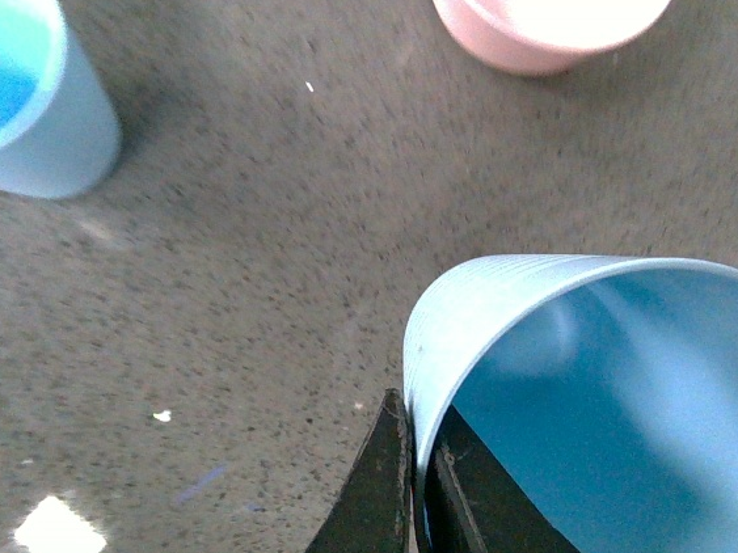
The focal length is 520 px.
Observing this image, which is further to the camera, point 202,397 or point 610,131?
point 610,131

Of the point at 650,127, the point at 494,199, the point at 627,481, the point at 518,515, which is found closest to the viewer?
the point at 518,515

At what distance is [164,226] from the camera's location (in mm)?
257

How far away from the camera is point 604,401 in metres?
0.16

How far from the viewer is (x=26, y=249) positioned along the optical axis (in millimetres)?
246

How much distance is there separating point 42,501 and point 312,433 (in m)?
0.12

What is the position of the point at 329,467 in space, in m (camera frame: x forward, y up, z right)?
(0.254, -0.093, -0.019)

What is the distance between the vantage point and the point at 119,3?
272 millimetres

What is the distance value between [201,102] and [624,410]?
0.24 m

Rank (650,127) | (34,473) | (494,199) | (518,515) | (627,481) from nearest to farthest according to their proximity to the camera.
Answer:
1. (518,515)
2. (627,481)
3. (34,473)
4. (494,199)
5. (650,127)

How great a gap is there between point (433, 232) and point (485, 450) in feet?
0.68

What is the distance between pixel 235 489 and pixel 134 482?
0.05 metres

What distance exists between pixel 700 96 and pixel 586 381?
0.832 ft

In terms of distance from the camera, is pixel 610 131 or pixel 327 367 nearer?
pixel 327 367

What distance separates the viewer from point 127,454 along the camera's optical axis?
24.0 centimetres

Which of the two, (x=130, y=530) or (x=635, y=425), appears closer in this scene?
(x=635, y=425)

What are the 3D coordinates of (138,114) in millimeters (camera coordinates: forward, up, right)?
(263, 82, -116)

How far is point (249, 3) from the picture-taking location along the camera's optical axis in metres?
0.28

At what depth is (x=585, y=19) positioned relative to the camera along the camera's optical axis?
0.976 ft

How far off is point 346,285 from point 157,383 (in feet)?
0.34

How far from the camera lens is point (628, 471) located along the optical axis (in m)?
0.14

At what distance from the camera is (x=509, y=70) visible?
0.945ft

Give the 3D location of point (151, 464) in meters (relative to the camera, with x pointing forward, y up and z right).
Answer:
(0.241, -0.088, -0.101)
